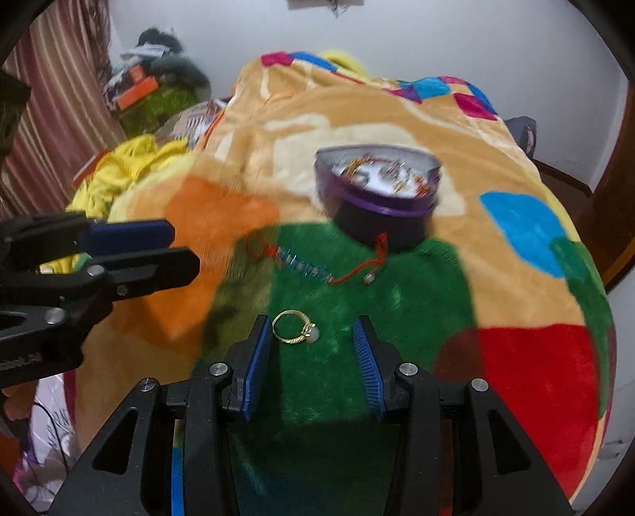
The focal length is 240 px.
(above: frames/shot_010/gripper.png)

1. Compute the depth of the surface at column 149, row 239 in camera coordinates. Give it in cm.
11.3 cm.
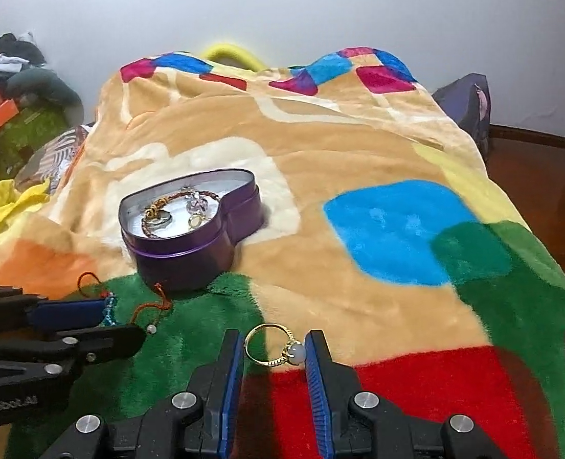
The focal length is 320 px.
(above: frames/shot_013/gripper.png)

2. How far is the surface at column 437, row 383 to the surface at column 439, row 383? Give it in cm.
0.1 cm.
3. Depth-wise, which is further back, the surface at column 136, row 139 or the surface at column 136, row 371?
The surface at column 136, row 139.
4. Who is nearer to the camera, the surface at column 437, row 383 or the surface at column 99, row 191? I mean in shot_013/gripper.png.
The surface at column 437, row 383.
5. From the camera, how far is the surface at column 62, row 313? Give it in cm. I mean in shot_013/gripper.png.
14.7 cm.
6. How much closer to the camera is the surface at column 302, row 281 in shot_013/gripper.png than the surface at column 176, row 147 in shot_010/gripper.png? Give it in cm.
33.3 cm.
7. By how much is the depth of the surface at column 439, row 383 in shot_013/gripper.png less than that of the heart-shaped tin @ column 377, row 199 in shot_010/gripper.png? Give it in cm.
2.3 cm.
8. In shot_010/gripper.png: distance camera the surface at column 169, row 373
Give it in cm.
10.2 cm.
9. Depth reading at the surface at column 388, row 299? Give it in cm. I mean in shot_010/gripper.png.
12.6 cm.
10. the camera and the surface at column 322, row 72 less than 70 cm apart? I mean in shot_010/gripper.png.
Yep.
